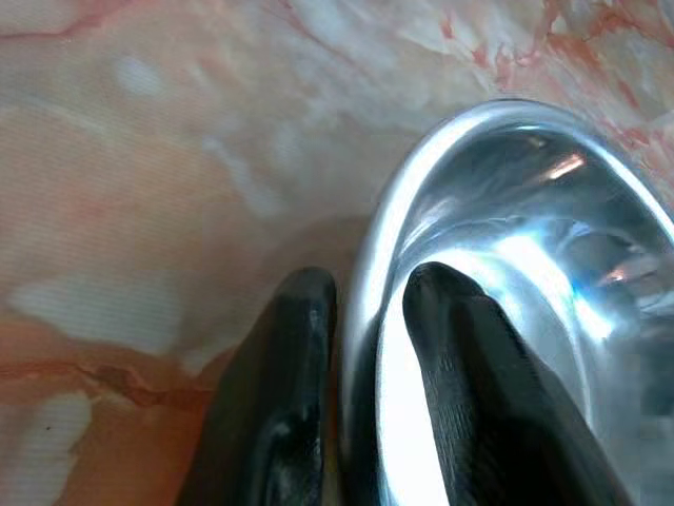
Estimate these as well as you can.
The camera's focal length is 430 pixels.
How far back from the lens is the bowl at column 527, row 264? Tell me briefly.
=> In this image, the depth of the bowl at column 527, row 264 is roughly 169 mm.
Determine whether point column 31, row 368 is located at a distance greater than 200 mm from the camera. Write 1 for yes and 0 for no.
=> 0
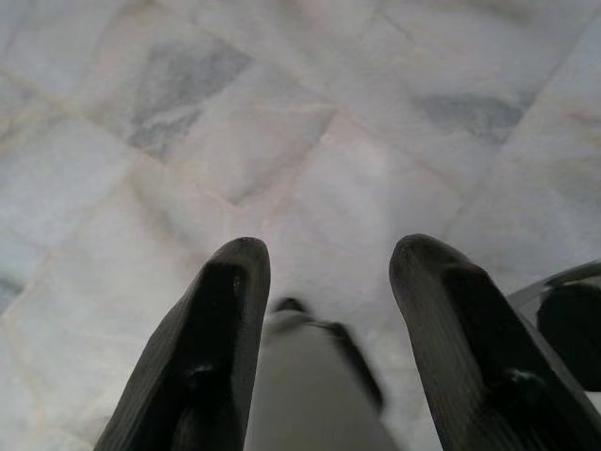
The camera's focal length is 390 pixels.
How far back from the lens is the floor at column 311, row 111? Tell me briefly.
=> In this image, the depth of the floor at column 311, row 111 is roughly 688 mm.
Determine whether point column 106, row 385 is located at a distance greater than 270 mm from the camera. Write 1 for yes and 0 for no.
=> 1
